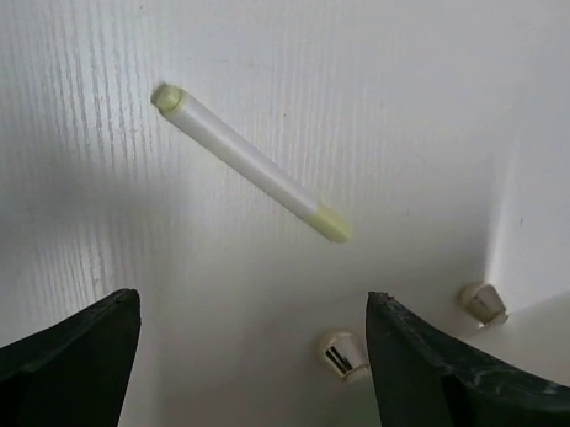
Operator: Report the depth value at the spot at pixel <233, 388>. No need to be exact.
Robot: That's 253 millimetres.
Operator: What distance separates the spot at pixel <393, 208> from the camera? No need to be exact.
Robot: The depth is 290 millimetres.
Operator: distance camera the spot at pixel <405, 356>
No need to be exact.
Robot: Somewhere near 105 millimetres.
